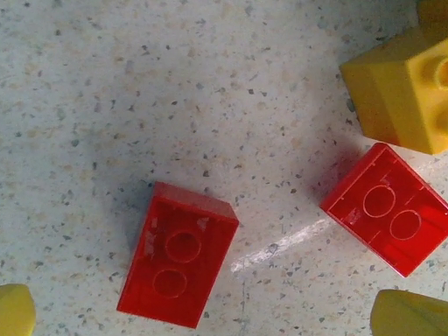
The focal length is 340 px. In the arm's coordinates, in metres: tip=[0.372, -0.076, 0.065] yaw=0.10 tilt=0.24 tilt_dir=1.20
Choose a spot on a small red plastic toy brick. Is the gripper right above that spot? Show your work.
Small red plastic toy brick: at (382, 201)
Spot straight below the gripper: (192, 252)
Error right in the image ~ 0.072 m
Error up in the image ~ 0.017 m
Image right, in the arm's axes = (cos(yaw), sin(yaw)) = (cos(0.10), sin(0.10)) = (0.995, 0.100)
Image up, in the arm's axes = (-sin(yaw), cos(yaw)) = (-0.100, 0.995)
Move = error right * image right + error up * image up = 0.072 * (0.995, 0.100) + 0.017 * (-0.100, 0.995) = (0.070, 0.024) m
New position = tip + move = (0.372, -0.076) + (0.070, 0.024) = (0.442, -0.052) m
Length of the move = sqrt(0.070**2 + 0.024**2) = 0.074 m
Lined up (within 0.02 m)? 0.074 >= 0.02, so no
